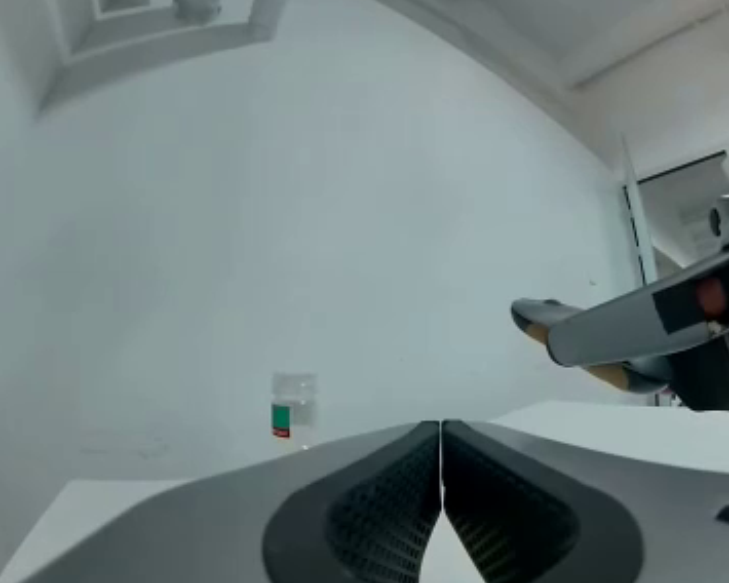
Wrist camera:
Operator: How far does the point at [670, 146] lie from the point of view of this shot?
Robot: 1.69 m.
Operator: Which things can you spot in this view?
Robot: A clear container with a green and red label, a white surface, a pale wall, gripper jaws at the bottom and another robot arm on the right.
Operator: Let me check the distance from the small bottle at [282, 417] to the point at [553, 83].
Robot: 3.21 m.
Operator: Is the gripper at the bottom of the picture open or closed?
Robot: Closed, or very nearly so
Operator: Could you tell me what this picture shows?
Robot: It shows a wrist camera's view of a mostly bare, pale room, with a robot's gripper in the foreground and a second arm reaching in from the side.
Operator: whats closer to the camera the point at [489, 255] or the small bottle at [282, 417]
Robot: The small bottle at [282, 417].
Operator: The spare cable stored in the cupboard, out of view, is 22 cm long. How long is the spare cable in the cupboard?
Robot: 22 cm
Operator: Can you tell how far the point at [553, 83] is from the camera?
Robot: 2.10 m.
